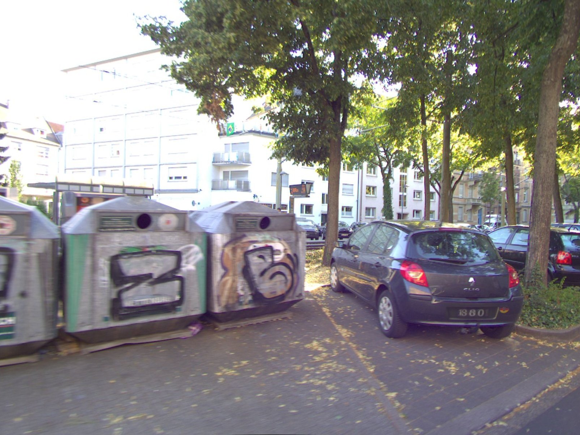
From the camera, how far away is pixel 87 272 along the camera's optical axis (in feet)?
11.7

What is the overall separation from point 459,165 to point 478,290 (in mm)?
32865

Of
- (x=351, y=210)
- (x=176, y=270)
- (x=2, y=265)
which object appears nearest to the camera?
(x=2, y=265)

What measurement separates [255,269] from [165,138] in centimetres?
3711

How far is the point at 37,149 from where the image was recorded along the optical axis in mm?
56153

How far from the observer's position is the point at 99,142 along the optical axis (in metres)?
42.1

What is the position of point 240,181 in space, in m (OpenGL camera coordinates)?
(-5.36, 3.73, -38.26)

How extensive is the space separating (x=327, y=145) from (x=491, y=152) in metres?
4.07

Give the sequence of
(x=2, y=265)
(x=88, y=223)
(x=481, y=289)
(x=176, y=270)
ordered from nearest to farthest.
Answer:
(x=2, y=265) → (x=88, y=223) → (x=176, y=270) → (x=481, y=289)

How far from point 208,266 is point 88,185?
13235mm

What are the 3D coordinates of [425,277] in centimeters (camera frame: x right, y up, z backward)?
(164, -70, -438)

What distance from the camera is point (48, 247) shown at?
333 centimetres

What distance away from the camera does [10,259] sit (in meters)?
3.16

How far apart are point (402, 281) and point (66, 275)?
3.71m

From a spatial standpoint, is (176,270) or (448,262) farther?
(448,262)

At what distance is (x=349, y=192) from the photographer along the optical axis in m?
47.0

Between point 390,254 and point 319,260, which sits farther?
point 319,260

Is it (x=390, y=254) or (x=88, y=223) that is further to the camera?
(x=390, y=254)

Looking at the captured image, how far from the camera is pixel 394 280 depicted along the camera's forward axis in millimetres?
4510

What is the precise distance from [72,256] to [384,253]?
150 inches

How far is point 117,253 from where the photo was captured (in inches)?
145

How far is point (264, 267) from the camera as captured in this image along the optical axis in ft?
15.7

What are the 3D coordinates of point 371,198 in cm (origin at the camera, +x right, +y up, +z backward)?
(1107, 249, -4921)
